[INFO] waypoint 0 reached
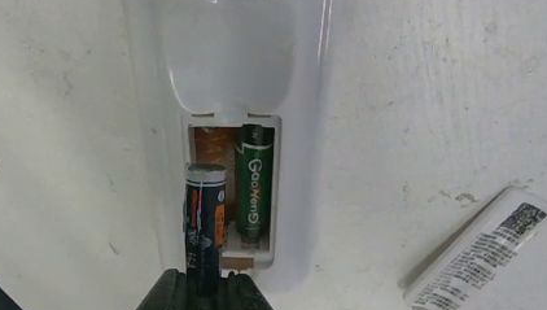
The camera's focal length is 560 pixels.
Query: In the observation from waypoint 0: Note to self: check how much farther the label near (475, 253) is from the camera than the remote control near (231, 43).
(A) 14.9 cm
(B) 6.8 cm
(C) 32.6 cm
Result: (B) 6.8 cm
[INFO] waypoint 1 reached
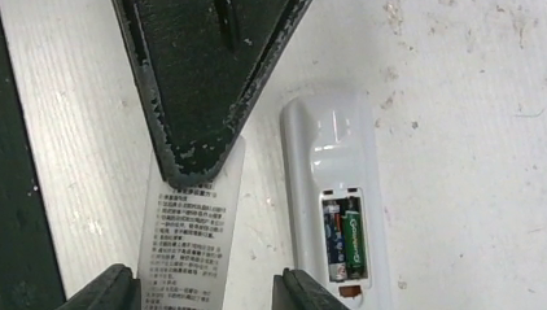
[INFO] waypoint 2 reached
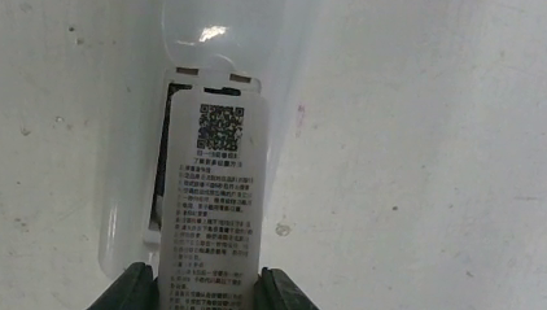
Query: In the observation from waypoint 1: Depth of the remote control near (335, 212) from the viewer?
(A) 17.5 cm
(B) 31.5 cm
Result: (B) 31.5 cm
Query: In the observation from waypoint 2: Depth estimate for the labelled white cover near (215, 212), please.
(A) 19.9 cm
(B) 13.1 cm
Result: (B) 13.1 cm
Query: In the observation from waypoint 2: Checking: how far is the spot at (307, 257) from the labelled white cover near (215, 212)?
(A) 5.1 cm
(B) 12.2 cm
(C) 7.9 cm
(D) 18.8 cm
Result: (C) 7.9 cm
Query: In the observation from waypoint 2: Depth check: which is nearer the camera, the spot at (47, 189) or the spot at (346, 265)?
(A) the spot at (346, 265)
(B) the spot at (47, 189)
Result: (B) the spot at (47, 189)
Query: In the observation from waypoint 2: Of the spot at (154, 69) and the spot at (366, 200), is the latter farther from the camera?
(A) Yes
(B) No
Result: (A) Yes
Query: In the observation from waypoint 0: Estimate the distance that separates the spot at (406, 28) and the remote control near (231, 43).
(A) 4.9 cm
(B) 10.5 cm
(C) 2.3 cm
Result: (A) 4.9 cm
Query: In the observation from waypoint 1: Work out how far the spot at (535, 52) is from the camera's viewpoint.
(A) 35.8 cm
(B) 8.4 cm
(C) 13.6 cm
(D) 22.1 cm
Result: (A) 35.8 cm
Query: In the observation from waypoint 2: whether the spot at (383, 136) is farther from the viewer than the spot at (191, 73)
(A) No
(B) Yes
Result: (B) Yes
